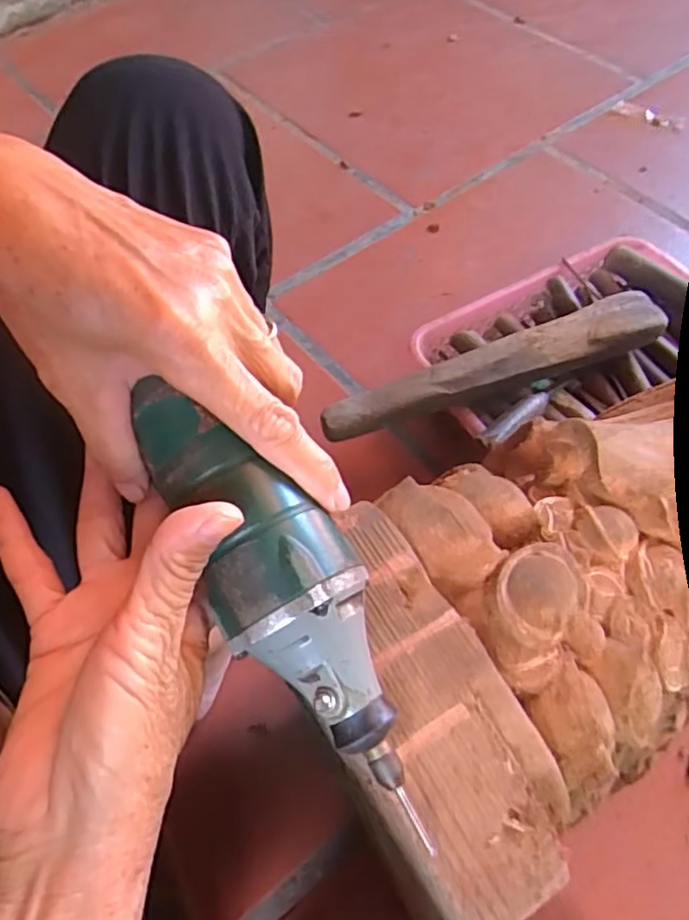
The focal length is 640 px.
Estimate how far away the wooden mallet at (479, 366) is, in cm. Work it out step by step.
Edges: (325, 437), (659, 309)
Real size ≈ 32.6 cm
Size in pixels = √((659 - 325)² + (437 - 309)²) = 358 px
Distance = focal length × real size / size in pixels = 640 × 32.6 / 358 = 58.3 cm
